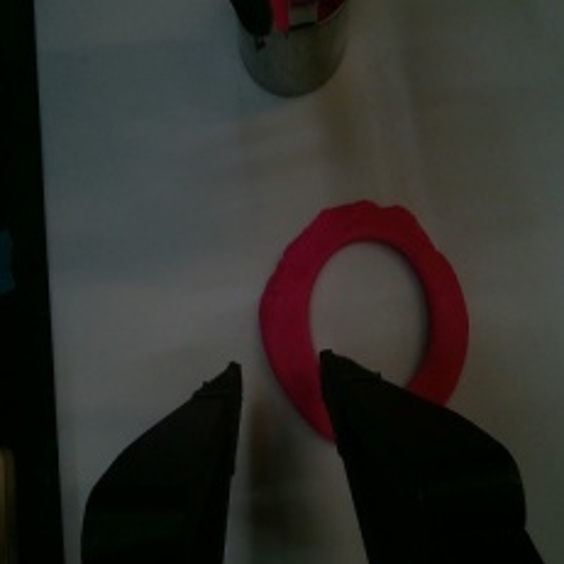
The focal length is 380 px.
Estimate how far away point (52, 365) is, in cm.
18.4
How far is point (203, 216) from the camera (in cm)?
19.3
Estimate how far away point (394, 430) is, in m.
0.09
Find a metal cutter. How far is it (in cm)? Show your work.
Position in the image: (299, 37)
Edges: (240, 48), (343, 48)
Span in pixels = 343 - 240 = 103 px
Actual span: about 5.2 cm
Distance from the camera = focal length * actual span / span in pixels = 380 * 5.2 / 103 = 19.2 cm
